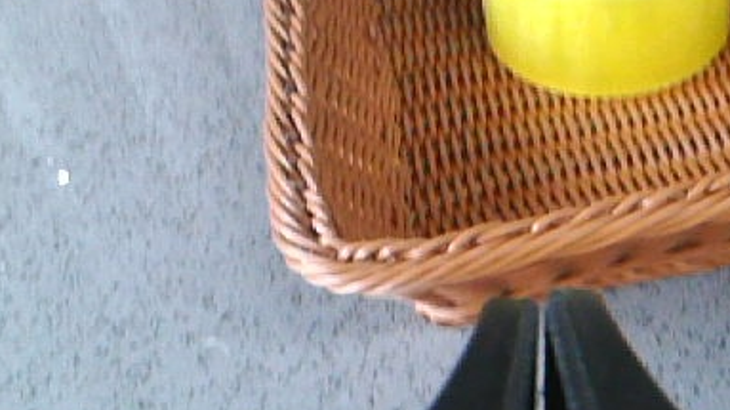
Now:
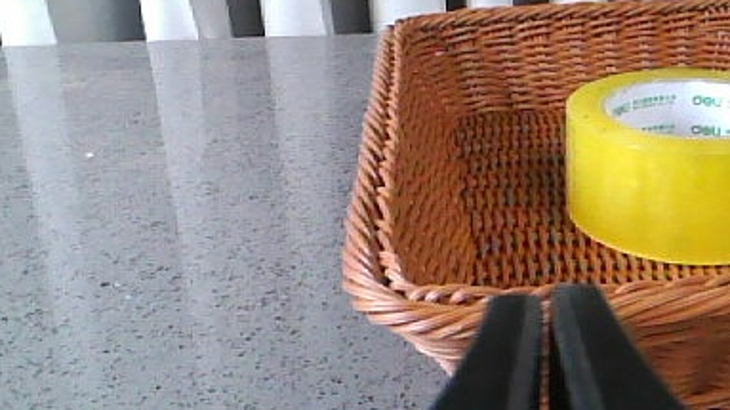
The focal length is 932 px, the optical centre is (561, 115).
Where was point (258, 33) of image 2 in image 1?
out of view
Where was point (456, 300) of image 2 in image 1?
[386, 256]
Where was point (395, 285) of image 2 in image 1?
[324, 240]
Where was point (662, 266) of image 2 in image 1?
[582, 100]
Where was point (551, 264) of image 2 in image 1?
[475, 107]
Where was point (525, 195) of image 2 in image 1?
[443, 14]
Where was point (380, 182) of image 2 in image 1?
[292, 85]
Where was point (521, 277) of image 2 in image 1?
[447, 126]
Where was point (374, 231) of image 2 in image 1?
[294, 159]
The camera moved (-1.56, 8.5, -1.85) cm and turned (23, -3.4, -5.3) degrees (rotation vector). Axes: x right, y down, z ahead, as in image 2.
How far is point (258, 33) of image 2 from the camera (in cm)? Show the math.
Same point in image 1: out of view, so can't triangulate
Estimated depth ≈ 79.2 cm
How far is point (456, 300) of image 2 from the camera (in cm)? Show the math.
Same point in image 1: (386, 256)
Lens distortion: small
Without the rotation = (386, 256) rotated by (-23, 3.4, 5.3) degrees = (388, 666)
Parallax in y = 666 - 300 = 366 px
Pixels from centre = 666 - 115 = 551 px
Depth = (focal length · move down - pixels from centre · move ahead) / parallax = (932 · 8.5 - 551 · (-1.85)) / 366 = (7922 - (-1019.35)) / 366 = 8941.35 / 366 = 24.4 cm
